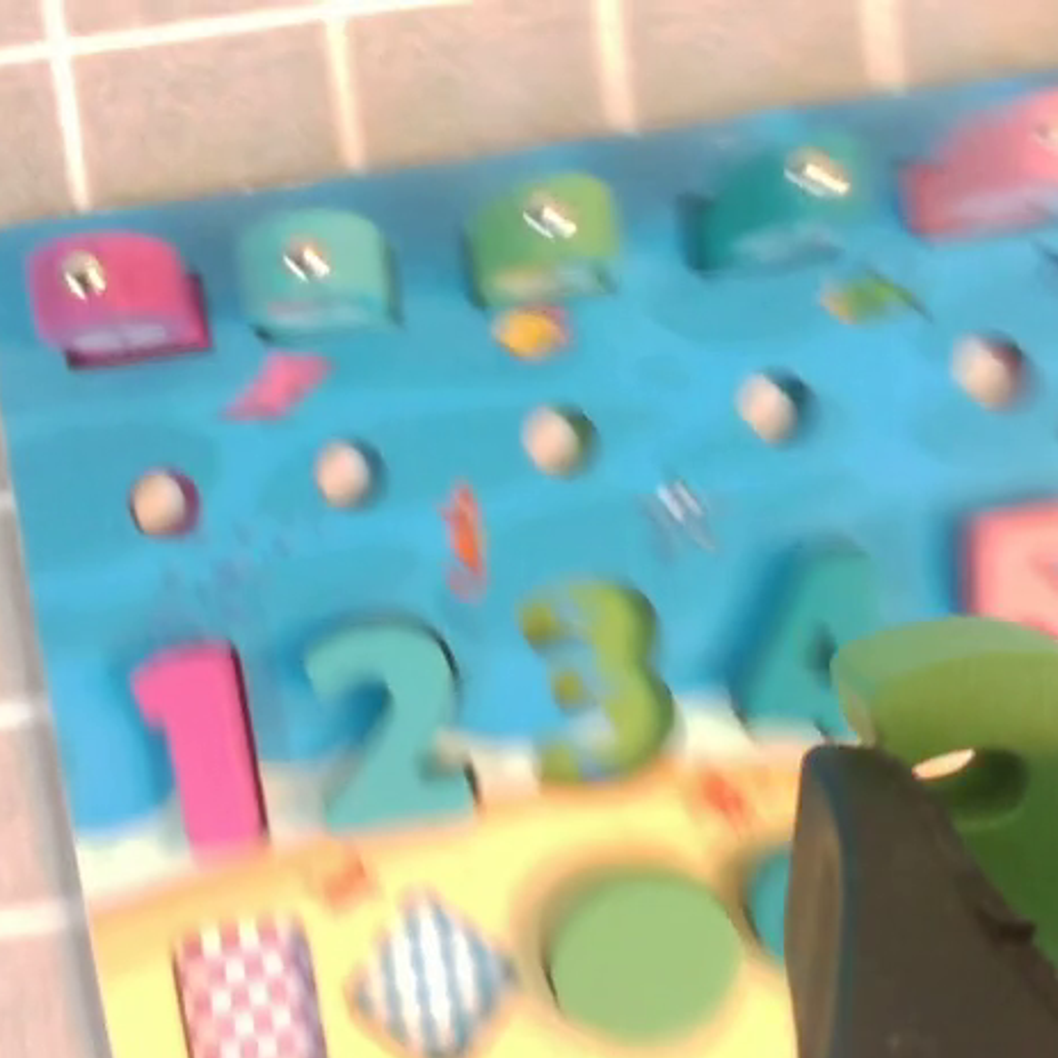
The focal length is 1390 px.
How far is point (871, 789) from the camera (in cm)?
10.4
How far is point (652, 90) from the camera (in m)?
0.262
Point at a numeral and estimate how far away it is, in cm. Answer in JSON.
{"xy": [186, 686], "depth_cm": 23.7}
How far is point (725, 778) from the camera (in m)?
0.251
